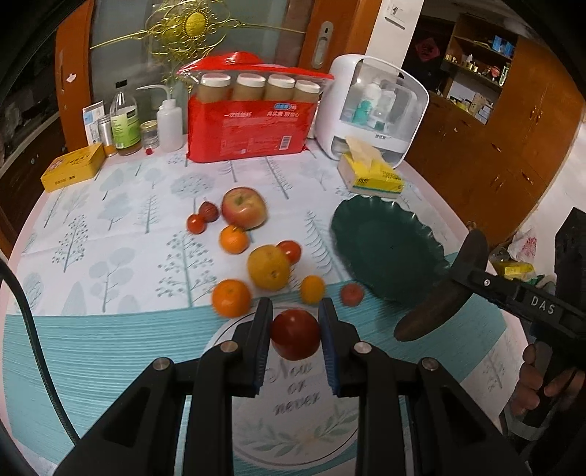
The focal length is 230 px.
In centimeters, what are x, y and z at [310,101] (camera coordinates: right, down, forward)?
(4.1, -32.0, 41.6)

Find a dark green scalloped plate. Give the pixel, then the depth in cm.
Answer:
(388, 252), 36.5 cm

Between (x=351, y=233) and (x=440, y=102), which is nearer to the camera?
(x=351, y=233)

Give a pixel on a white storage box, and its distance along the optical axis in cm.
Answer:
[372,109], 49.4 cm

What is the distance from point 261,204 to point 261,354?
0.256 metres

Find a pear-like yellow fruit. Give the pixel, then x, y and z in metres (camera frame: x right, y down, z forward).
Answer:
(269, 267), at (-0.025, 0.021, 0.257)

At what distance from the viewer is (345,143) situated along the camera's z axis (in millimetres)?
515

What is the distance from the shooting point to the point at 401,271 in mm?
343

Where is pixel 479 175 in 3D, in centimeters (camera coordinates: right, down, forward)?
(148.9, -57.5, 125.1)

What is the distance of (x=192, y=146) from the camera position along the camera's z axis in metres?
0.402

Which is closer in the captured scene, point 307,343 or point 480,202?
point 307,343

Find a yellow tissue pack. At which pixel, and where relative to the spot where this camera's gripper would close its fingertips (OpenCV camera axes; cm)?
(370, 175), offset (16.7, -18.8, 30.9)

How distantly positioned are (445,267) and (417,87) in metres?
0.465

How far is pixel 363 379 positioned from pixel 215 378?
0.164 ft

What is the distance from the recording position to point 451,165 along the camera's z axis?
148.2cm

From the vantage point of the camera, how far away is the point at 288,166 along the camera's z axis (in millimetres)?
488

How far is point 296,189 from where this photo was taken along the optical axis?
1.432ft

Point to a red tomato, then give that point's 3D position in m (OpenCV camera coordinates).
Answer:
(296,338), at (0.002, 0.044, 0.104)

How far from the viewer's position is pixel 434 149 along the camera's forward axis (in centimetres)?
161.5

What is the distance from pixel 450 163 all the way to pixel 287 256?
1.966 meters

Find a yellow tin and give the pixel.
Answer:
(71,167)

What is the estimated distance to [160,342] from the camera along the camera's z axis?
21.1 cm

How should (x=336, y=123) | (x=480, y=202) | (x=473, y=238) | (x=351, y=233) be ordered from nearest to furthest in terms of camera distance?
(x=473, y=238) → (x=351, y=233) → (x=336, y=123) → (x=480, y=202)
